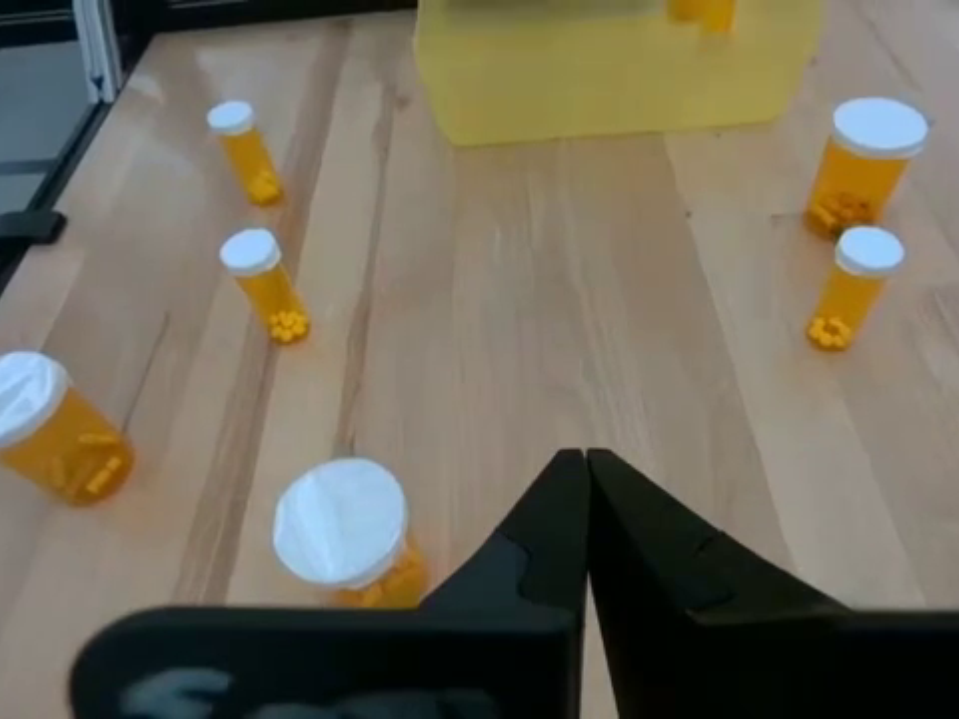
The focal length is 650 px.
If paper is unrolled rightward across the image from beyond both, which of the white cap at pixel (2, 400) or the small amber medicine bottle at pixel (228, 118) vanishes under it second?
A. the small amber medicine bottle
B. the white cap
A
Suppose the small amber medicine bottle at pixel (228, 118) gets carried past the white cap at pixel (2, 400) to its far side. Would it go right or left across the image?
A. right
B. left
B
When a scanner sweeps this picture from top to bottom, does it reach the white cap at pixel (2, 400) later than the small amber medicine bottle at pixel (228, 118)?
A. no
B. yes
B
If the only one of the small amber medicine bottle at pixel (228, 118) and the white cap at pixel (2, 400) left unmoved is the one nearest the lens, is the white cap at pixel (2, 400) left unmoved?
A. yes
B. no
A
